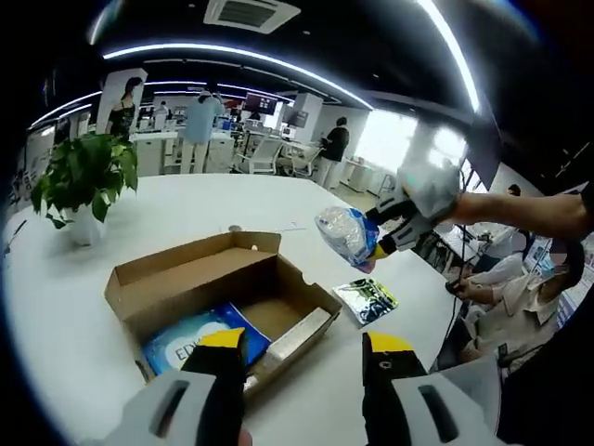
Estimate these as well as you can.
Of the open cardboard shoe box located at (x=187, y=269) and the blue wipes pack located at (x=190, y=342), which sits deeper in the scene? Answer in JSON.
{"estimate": "open cardboard shoe box"}

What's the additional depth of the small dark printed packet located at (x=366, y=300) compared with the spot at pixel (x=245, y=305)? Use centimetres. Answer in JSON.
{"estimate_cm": 10.0}

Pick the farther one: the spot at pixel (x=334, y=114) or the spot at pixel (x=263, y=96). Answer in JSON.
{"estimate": "spot at pixel (x=334, y=114)"}

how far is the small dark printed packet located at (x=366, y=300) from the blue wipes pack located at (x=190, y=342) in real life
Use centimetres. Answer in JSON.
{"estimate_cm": 38.0}

